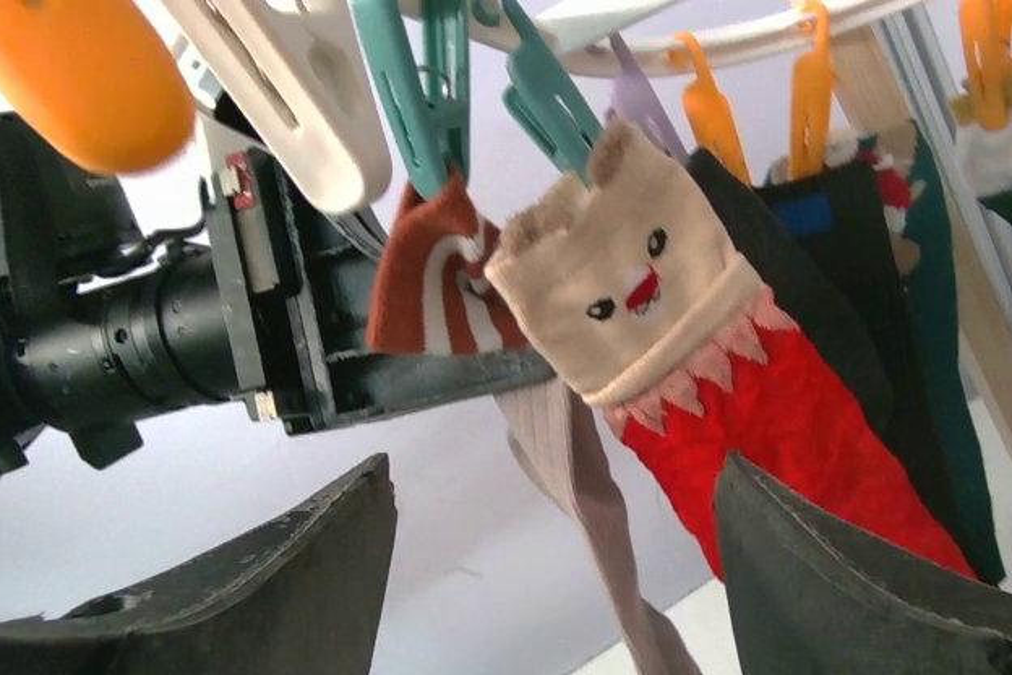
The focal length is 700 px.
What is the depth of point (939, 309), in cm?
30.0
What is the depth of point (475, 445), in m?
0.658
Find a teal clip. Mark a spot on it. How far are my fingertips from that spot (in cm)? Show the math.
Where the fingertips would meet: pixel (556, 469), depth ≈ 14.9 cm
Teal clip: pixel (545, 104), depth ≈ 20.6 cm
Forward = object depth - fingertip depth = 20.6 - 14.9 = 5.7 cm
Right of the fingertips ≈ -0.4 cm
Down from the fingertips ≈ -10.1 cm
Total distance = √(forward² + right² + down²) = √(5.7² + (-0.4)² + (-10.1)²) = 11.6 cm
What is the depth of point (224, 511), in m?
0.633
